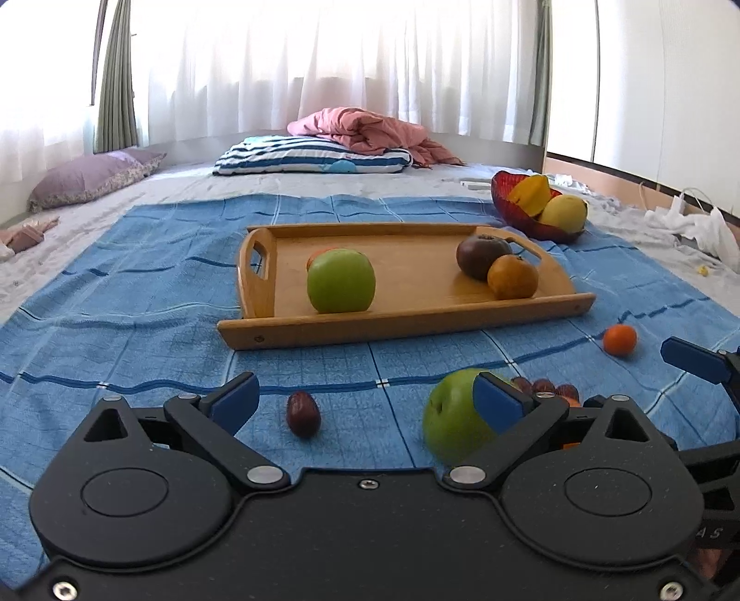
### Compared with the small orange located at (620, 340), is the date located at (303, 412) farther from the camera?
no

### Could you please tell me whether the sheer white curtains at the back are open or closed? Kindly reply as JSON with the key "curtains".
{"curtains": "closed"}

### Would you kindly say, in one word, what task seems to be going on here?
Sorting

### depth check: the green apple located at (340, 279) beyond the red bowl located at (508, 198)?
no

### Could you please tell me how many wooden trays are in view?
There is one wooden tray in view.

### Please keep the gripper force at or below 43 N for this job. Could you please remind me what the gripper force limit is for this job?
43 N

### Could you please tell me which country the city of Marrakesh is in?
Morocco

